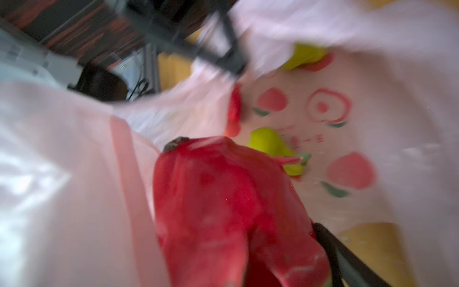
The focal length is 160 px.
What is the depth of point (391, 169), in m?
0.212
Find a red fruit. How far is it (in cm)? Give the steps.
Location: (271, 101)
Edges: (263, 109), (282, 92)
Apparent size = √((282 - 263)² + (109 - 92)²) = 25 px
Actual size ≈ 4.6 cm
Depth = focal length · actual size / apparent size = 160 · 4.6 / 25 = 29.4 cm
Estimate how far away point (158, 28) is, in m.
0.099
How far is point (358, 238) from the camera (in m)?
0.200
